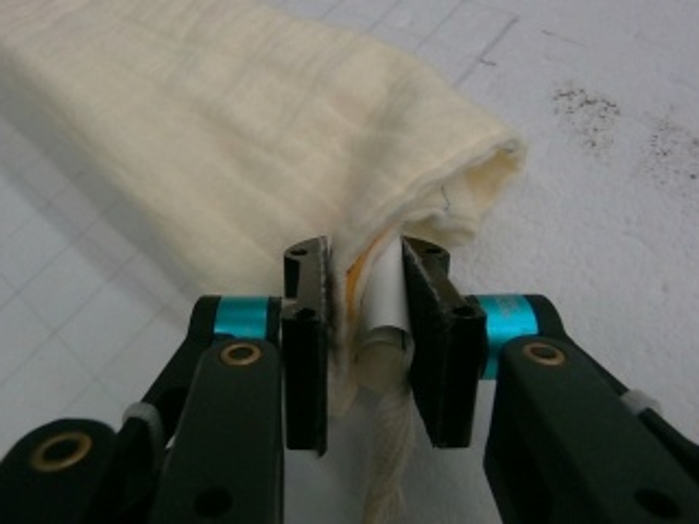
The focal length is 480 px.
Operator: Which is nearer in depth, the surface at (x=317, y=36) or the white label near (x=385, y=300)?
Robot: the white label near (x=385, y=300)
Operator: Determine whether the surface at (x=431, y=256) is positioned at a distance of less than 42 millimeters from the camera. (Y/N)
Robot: N
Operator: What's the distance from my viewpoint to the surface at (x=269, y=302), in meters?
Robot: 0.080 meters
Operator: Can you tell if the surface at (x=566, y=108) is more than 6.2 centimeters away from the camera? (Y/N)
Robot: Y
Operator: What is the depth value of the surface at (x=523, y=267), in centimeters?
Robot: 11.6 centimeters
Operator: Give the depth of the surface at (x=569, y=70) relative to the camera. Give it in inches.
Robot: 5.7 inches
